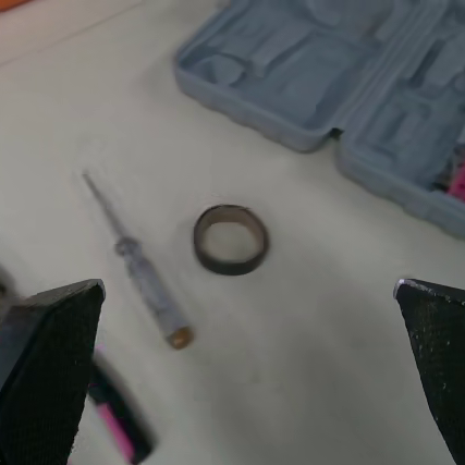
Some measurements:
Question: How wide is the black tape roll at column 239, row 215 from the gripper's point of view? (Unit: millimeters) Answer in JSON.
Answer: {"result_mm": 43}

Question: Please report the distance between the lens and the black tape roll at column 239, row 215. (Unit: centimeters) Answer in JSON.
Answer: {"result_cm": 25}

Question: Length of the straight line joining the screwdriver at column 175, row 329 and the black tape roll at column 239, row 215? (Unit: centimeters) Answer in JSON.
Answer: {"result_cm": 8}

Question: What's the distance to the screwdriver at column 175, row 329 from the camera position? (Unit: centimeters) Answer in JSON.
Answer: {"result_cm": 22}

